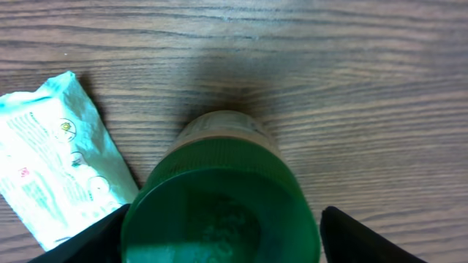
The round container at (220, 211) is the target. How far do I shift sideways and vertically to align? Left 3 millimetres; up 16 millimetres.
